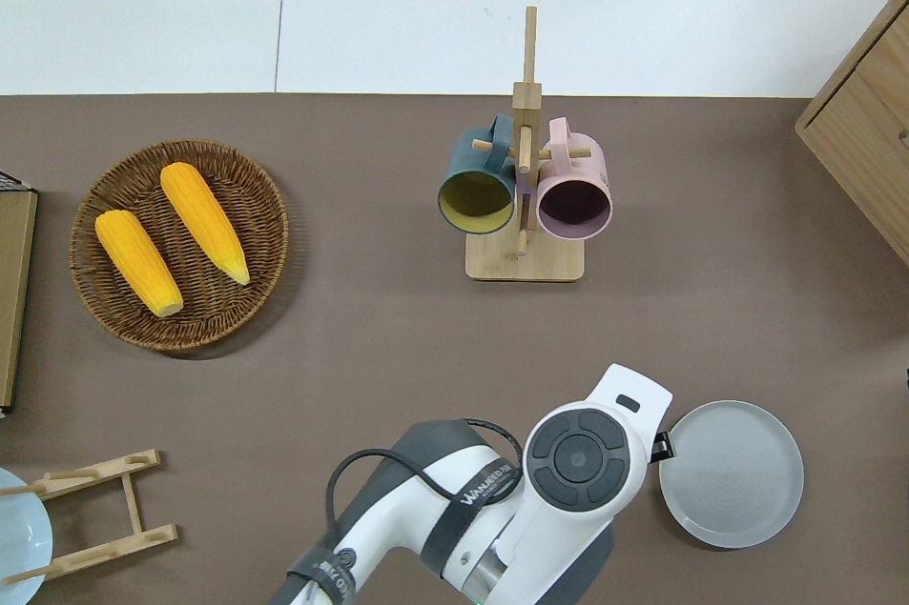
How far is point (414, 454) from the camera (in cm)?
47.8
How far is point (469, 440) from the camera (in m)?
0.502
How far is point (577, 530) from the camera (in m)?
0.433
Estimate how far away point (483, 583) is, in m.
0.457
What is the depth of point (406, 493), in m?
0.469
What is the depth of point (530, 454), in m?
0.434
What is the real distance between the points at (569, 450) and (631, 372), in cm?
17.7
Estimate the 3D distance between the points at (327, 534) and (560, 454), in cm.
16.5
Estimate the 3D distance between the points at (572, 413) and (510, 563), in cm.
11.2
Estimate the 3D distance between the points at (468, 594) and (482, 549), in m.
0.039
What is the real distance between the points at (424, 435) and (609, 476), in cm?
14.5
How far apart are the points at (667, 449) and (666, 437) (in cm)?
1.2
